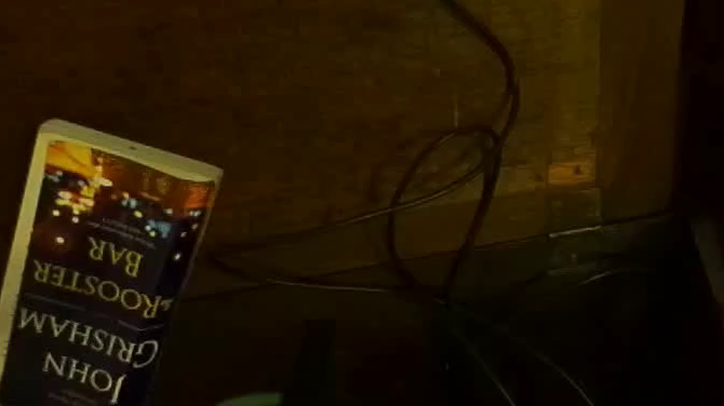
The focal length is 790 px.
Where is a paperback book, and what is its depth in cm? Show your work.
Position in the image: (108, 284)
Opposite edges: (8, 257), (175, 307)
Span in pixels = √((175 - 8)² + (307 - 257)²) = 174 px
Actual span ≈ 10.4 cm
Depth = focal length · actual span / span in pixels = 790 · 10.4 / 174 = 47.2 cm
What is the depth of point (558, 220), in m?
0.589
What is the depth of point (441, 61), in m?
0.519
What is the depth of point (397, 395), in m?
0.630
